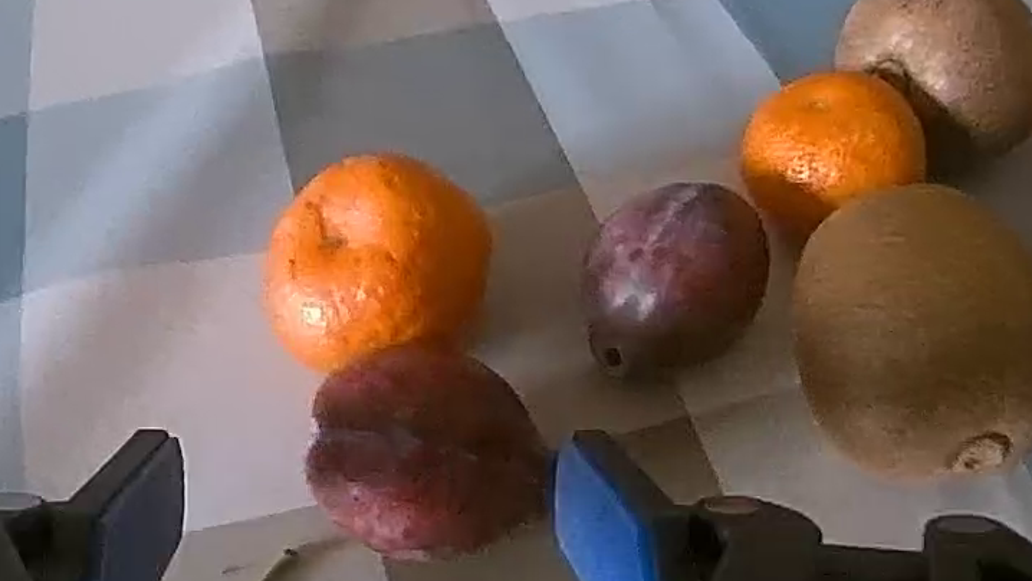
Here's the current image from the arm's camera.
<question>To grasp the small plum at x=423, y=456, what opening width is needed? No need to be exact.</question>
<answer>It measures about 4 cm.</answer>
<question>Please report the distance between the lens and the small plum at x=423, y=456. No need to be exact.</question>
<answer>It's 17 cm away.</answer>
